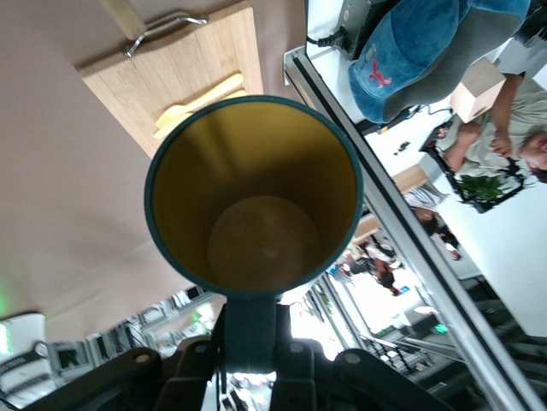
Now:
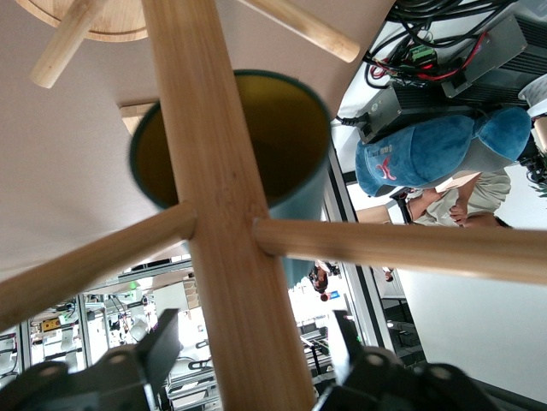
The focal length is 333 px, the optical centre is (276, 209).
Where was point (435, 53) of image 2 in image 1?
out of view
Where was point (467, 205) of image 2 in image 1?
[508, 135]
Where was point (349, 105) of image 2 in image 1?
[320, 25]
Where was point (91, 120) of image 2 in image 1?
[59, 93]
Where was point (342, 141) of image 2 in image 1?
[333, 79]
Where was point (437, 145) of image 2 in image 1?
[420, 18]
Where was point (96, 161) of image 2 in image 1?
[87, 149]
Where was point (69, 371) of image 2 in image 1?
on the gripper
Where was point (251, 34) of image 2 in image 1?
out of view
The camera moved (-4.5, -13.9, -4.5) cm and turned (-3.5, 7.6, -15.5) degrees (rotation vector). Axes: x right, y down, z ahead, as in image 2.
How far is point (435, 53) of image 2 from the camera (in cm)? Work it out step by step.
In image 1: out of view, so can't triangulate
Depth ≈ 47.4 cm
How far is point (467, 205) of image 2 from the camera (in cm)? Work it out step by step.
In image 1: (508, 135)
Lens distortion: small
With the camera's turn undone = (508, 135) rotated by (3.5, -7.6, 15.5) degrees = (463, 175)
Shift in y = 175 - 205 = -30 px
Pixels from centre = 175 - 209 = -34 px
Depth = (focal length × move down - pixels from centre × move ahead) / shift = (333 × (-13.9) - (-34) × (-4.5)) / (-30) = (-4628.7 - 153) / (-30) = -4781.7 / (-30) = 159.4 cm
